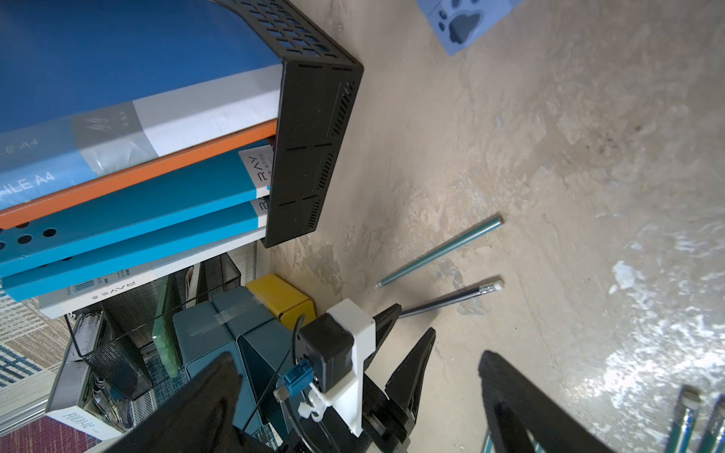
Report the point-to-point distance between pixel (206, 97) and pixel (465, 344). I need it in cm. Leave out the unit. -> 33.0
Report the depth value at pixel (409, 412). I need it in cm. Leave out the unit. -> 21.9
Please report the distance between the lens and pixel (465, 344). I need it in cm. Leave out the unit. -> 26.1
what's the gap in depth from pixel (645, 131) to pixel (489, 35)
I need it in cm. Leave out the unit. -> 4.1
